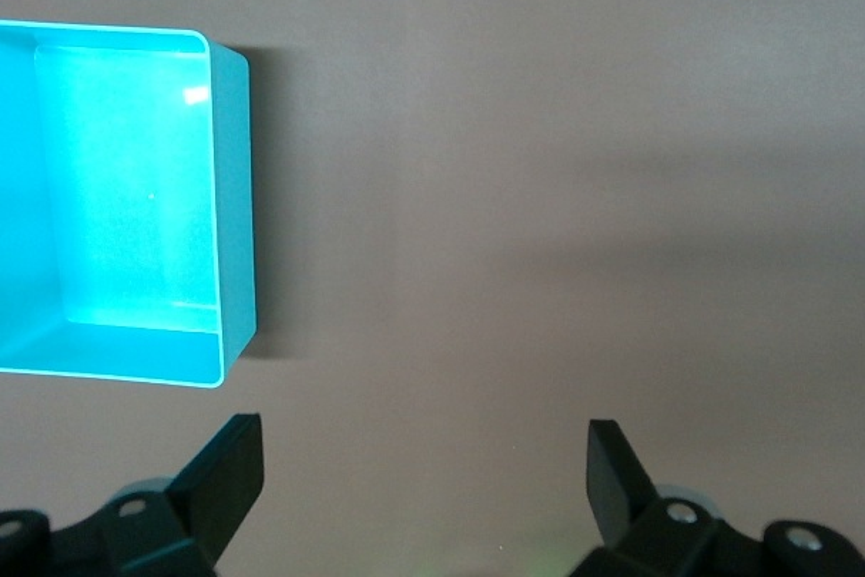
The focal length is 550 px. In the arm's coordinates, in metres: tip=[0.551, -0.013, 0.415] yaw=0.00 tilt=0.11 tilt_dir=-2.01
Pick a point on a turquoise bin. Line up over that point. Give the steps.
Turquoise bin: pixel (235, 208)
Where the gripper would land: (469, 225)
Error right in the picture ~ -0.222 m
Error up in the picture ~ 0.027 m
Picture right, in the arm's axes = (cos(yaw), sin(yaw)) = (cos(0.00), sin(0.00)) = (1.000, 0.000)
Picture up, in the arm's axes = (-sin(yaw), cos(yaw)) = (0.000, 1.000)
Move = error right * picture right + error up * picture up = -0.222 * (1.000, 0.000) + 0.027 * (0.000, 1.000) = (-0.222, 0.027) m
New position = tip + move = (0.551, -0.013) + (-0.222, 0.027) = (0.329, 0.014) m
Length of the move = sqrt((-0.222)**2 + 0.027**2) = 0.224 m
Already lined up (within 0.02 m)? 0.224 >= 0.02, so no
